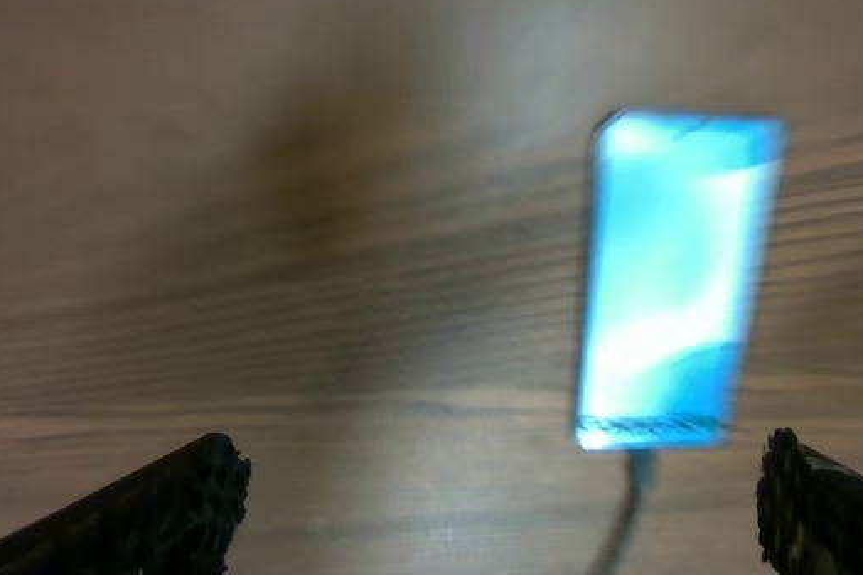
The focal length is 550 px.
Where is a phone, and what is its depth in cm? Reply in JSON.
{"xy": [685, 164], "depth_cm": 22.4}
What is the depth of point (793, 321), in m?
0.26
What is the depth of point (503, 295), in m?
0.24
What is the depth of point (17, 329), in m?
0.22
